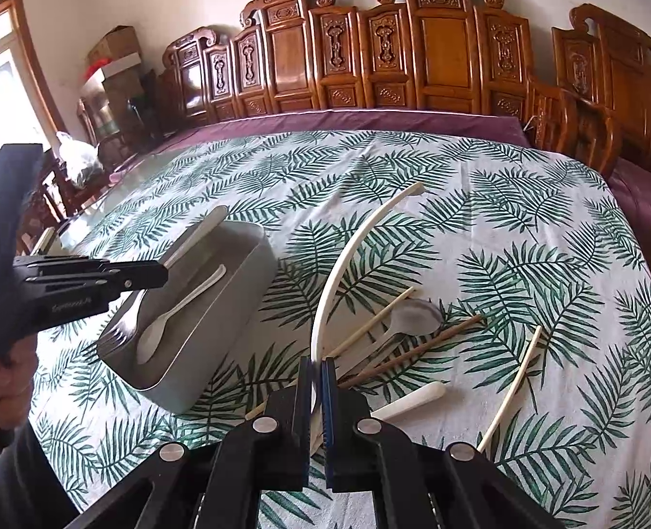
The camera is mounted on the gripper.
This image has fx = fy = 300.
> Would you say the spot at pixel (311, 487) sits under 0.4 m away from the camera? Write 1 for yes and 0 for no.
1
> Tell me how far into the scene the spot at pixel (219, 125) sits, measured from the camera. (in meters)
Approximately 1.419 m.
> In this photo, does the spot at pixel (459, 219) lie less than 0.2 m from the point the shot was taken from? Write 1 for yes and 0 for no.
0
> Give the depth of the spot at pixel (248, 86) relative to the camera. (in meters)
Approximately 1.320 m.
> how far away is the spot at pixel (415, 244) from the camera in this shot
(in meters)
Approximately 0.327 m.
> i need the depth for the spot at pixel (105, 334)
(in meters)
Approximately 0.238 m.
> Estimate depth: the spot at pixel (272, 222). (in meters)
Approximately 0.405 m.
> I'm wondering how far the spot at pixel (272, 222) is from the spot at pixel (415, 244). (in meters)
Approximately 0.194 m.
